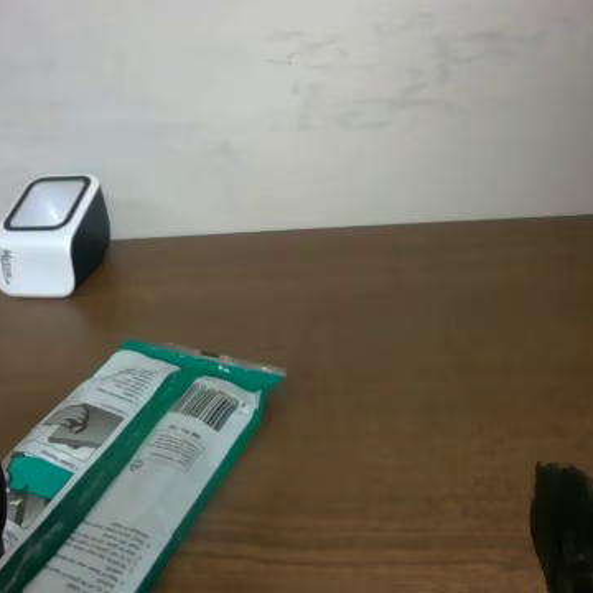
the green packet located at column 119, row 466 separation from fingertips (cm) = 24.1
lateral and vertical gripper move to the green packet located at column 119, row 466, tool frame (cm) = left 8.1, down 15.0
